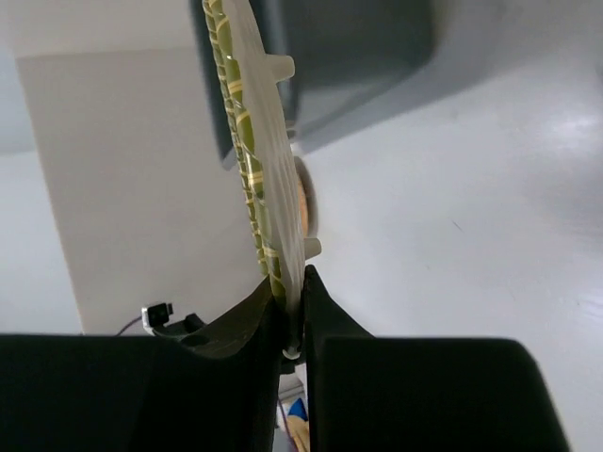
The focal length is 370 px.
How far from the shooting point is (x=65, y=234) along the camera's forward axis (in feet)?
3.039

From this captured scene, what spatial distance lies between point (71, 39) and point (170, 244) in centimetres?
53.1

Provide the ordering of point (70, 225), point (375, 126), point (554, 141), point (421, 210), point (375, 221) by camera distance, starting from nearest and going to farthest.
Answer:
point (554, 141) → point (421, 210) → point (375, 126) → point (375, 221) → point (70, 225)

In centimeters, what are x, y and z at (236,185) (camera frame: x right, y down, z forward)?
(-21.1, -10.7, 105.9)

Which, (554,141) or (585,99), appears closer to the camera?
(585,99)

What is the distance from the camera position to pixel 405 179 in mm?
395

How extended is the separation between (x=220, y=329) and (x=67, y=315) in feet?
5.158

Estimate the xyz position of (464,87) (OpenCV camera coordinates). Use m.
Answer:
(0.123, -0.108, 0.292)

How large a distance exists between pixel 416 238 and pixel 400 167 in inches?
3.11

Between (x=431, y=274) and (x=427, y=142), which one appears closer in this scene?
(x=427, y=142)

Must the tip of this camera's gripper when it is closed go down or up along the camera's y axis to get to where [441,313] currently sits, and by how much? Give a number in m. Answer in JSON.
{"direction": "down", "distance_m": 0.074}

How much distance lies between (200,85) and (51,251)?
85.6cm

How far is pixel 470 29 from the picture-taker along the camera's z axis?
0.898 ft

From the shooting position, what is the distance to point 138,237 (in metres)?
0.983

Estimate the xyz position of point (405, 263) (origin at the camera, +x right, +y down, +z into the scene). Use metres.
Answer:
(0.111, 0.046, 0.430)

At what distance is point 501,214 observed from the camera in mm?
282

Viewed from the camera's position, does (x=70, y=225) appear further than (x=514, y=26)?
Yes

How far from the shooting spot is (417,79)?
0.343 m

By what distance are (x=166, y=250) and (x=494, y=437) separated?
1.062 meters

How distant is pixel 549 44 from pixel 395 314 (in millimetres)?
345

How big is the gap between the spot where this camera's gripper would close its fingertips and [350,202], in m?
0.397

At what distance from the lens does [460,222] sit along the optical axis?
32.9 centimetres

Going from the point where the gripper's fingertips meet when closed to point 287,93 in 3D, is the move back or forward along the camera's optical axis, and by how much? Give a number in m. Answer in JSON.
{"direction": "forward", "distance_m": 0.102}

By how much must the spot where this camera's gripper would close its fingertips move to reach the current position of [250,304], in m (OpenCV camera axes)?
(-0.010, 0.003, -0.049)

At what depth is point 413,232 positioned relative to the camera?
0.401 m

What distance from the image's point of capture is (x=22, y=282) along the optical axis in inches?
51.17

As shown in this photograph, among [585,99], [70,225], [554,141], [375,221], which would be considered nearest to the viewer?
[585,99]
